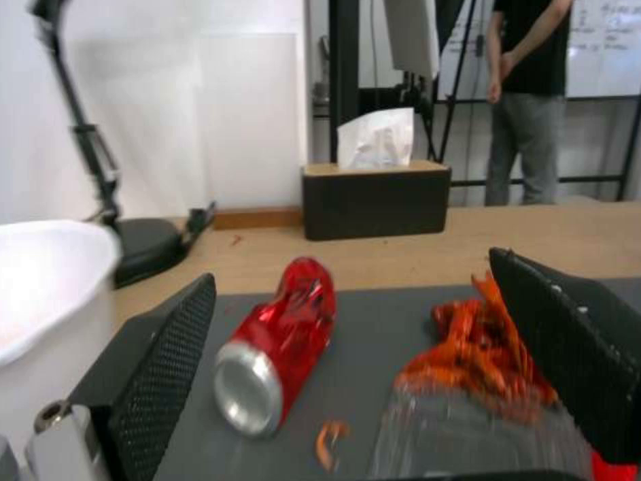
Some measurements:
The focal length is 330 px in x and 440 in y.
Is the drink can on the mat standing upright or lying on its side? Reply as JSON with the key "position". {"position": "lying on its side"}
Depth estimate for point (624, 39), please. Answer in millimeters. 2285 mm
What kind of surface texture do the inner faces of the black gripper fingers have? A fine, bumpy grid-like texture
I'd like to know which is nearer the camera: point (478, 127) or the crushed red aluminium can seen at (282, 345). The crushed red aluminium can seen at (282, 345)
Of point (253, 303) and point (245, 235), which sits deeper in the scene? Point (245, 235)
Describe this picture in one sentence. Two black gripper fingers reach over a table with a dark mat holding a red can, some orange-red scraps and a clear plastic container, with a white bin, a lamp, a tissue box and a standing person further off.
